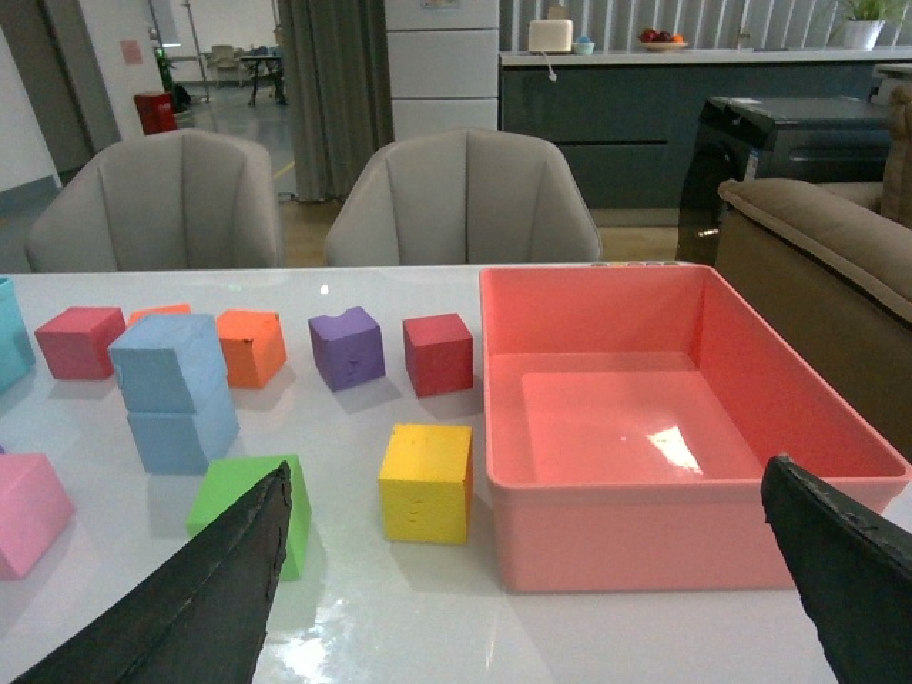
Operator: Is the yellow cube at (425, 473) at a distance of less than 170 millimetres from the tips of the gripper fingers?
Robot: No.
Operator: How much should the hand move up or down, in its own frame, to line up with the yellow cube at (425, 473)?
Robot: 200 millimetres down.
